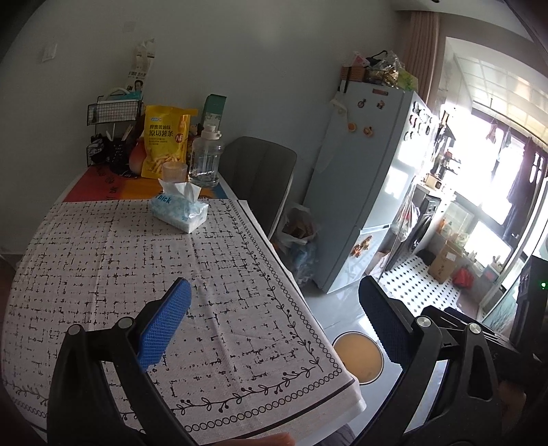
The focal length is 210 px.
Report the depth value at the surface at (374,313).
3.6 inches
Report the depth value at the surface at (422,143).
41.9 inches
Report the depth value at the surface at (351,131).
44.8 inches
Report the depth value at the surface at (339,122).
47.4 inches
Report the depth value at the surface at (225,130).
41.6 inches
